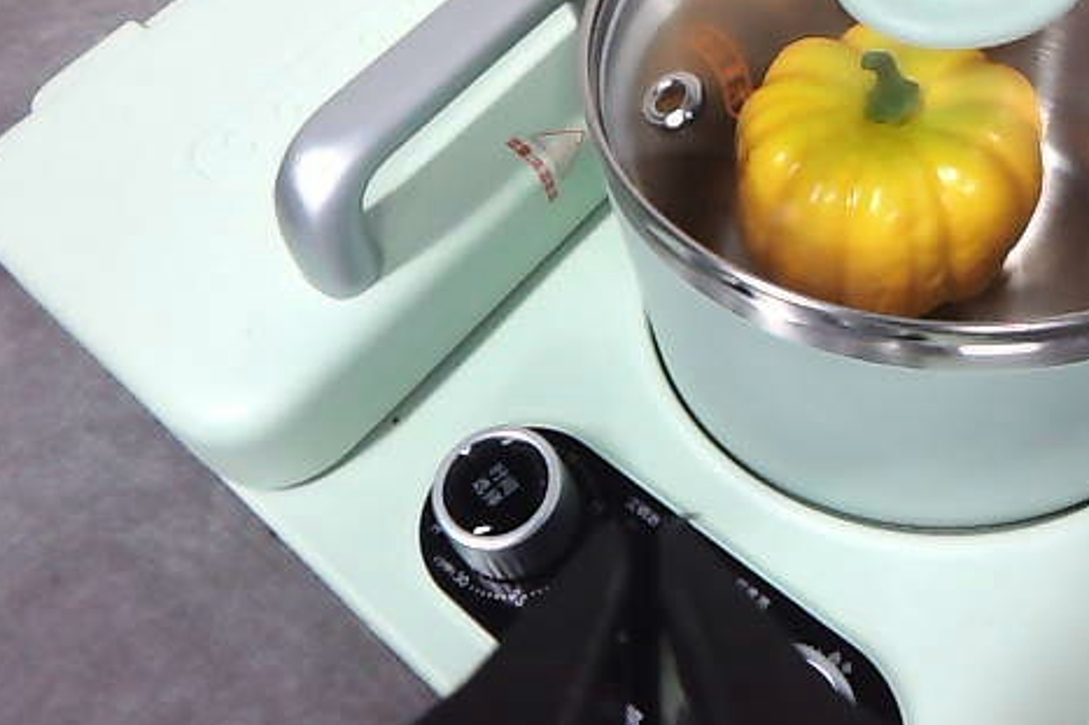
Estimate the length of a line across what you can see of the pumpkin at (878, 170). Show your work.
True size ≈ 7.5 cm
Edges: (738, 140), (1034, 205)
Size in pixels = √((1034 - 738)² + (205 - 140)²) = 303 px
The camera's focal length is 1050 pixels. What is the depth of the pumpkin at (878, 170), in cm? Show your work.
Distance from the camera = focal length × true size / size in pixels = 1050 × 7.5 / 303 = 26.0 cm
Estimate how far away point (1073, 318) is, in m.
0.180
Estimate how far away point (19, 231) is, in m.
0.314
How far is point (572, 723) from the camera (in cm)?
8.2
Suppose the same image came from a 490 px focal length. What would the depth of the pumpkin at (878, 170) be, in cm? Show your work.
Distance from the camera = focal length × true size / size in pixels = 490 × 7.5 / 303 = 12.1 cm
